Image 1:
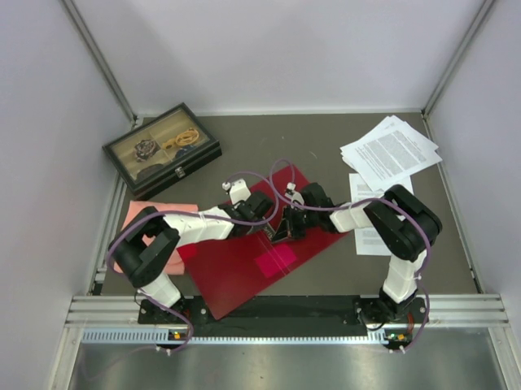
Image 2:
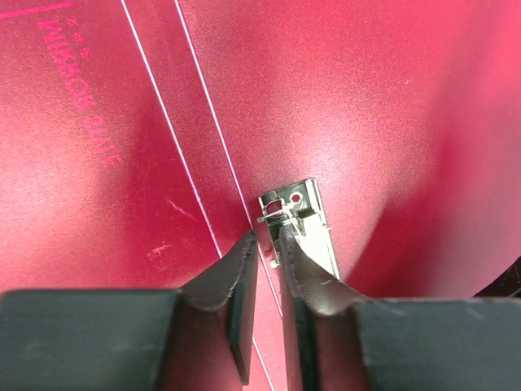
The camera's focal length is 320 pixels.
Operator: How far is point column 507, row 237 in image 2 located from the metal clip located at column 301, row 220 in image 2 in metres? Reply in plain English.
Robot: Straight-line distance, point column 507, row 237 in image 2 to the metal clip located at column 301, row 220 in image 2: 0.141 m.
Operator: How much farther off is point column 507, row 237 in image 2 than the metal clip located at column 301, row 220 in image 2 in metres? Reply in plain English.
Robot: Relative to the camera, point column 507, row 237 in image 2 is deeper than the metal clip located at column 301, row 220 in image 2 by 0.047 m.
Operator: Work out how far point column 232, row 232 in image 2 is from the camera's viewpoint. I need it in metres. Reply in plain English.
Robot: The picture puts point column 232, row 232 in image 2 at a depth of 0.146 m.
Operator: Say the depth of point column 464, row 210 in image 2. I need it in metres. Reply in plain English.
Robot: The depth of point column 464, row 210 in image 2 is 0.178 m.
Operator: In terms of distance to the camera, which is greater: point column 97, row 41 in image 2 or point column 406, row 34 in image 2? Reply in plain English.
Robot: In terms of distance to the camera, between point column 97, row 41 in image 2 and point column 406, row 34 in image 2 the larger belongs to point column 406, row 34 in image 2.
